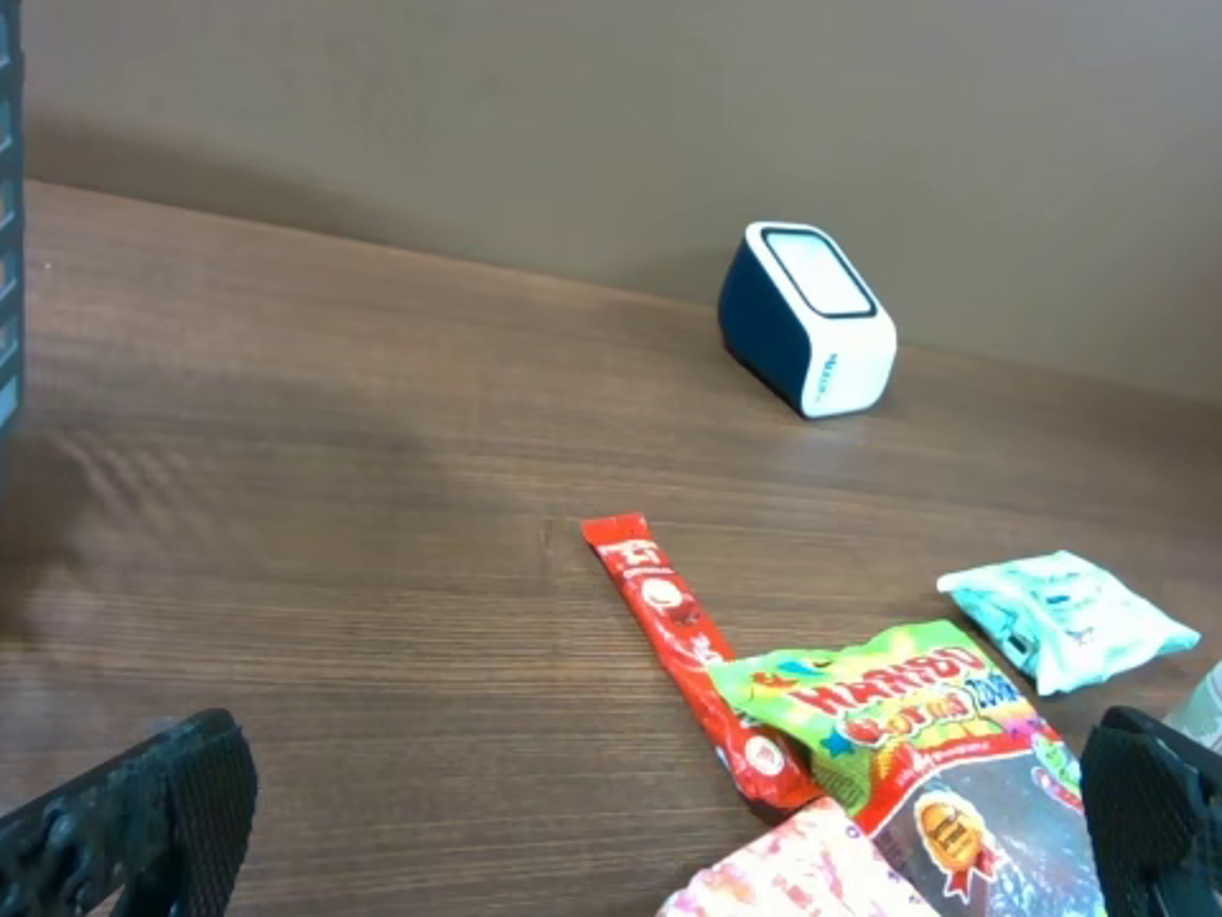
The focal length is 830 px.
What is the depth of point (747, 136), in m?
0.59
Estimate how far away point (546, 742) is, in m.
0.29
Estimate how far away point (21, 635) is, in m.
0.26
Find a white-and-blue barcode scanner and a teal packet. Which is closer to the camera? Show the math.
White-and-blue barcode scanner: at (808, 327), depth ≈ 52.0 cm
Teal packet: at (1062, 615), depth ≈ 39.7 cm
Comparison: 39.7 < 52.0
Closer: teal packet
